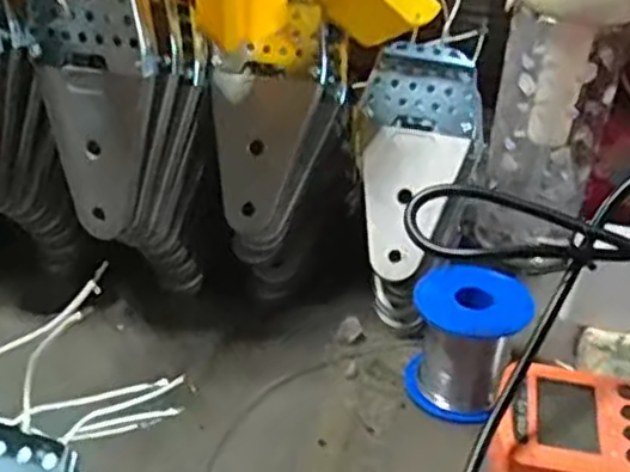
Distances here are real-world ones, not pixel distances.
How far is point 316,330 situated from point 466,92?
18.0cm

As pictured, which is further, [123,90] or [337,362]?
[337,362]

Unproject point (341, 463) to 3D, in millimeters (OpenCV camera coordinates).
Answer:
(14, 122, 436)

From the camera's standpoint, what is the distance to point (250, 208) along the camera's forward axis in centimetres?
51.0

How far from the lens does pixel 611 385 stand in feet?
1.291

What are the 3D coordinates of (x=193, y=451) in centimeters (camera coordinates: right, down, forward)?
(-6.4, 11.3, 43.4)

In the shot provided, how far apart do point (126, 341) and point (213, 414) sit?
8.7 centimetres

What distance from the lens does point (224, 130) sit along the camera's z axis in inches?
20.19

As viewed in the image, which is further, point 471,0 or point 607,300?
point 471,0

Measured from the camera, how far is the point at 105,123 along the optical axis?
0.462 metres

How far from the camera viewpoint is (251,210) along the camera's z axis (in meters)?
0.510

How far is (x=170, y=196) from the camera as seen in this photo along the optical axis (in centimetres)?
52.3

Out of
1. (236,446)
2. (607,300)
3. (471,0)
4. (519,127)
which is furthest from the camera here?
(471,0)

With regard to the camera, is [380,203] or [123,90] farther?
[380,203]

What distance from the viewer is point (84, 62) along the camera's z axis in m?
0.458

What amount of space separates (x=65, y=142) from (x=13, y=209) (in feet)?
0.227

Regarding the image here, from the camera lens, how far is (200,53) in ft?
1.674

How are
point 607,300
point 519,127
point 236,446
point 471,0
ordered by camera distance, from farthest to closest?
point 471,0, point 519,127, point 607,300, point 236,446

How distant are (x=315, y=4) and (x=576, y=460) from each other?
314 mm

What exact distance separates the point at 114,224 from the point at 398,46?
207 mm

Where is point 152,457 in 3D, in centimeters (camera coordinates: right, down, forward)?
(-8.4, 11.5, 43.0)

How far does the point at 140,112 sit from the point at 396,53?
17.0 cm

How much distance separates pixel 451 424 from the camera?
45.2 centimetres
